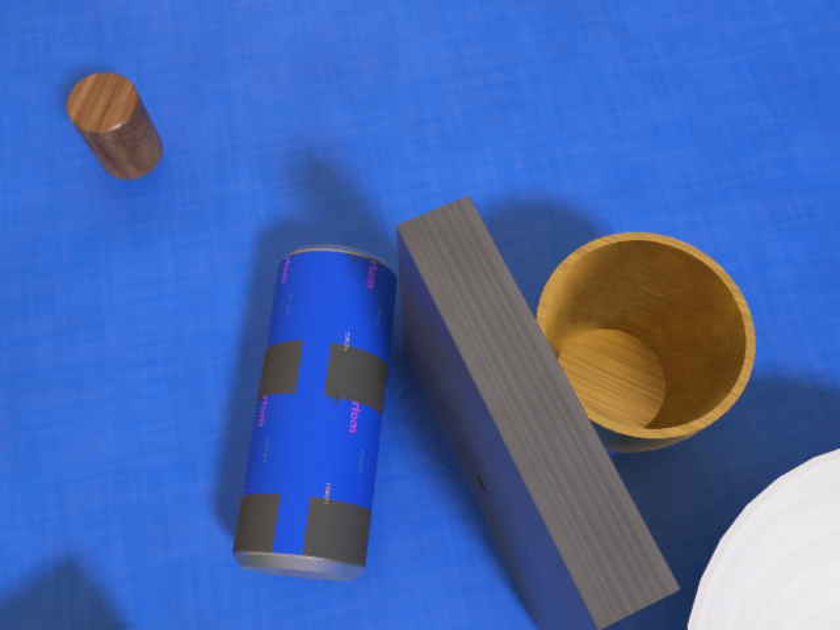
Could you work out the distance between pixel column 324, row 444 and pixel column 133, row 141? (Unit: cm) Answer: 18.0 cm
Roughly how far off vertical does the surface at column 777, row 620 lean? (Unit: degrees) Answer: 76 degrees
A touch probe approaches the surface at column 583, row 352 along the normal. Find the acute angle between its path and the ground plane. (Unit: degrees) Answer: 90 degrees
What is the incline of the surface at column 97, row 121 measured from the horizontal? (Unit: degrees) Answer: 0 degrees
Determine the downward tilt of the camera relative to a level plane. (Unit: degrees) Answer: 70 degrees
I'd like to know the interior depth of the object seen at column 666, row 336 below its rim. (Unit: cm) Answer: 6.9 cm
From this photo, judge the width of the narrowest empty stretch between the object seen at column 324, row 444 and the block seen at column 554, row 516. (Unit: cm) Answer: 0.4 cm
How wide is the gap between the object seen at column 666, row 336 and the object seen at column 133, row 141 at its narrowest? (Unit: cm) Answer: 20.5 cm
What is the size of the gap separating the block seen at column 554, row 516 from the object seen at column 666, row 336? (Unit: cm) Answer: 0.9 cm
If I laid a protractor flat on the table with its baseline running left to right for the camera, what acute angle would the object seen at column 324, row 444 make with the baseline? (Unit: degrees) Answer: 85 degrees
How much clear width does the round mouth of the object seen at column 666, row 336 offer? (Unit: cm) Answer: 7.7 cm
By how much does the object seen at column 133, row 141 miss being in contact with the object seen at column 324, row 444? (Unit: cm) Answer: 9.6 cm
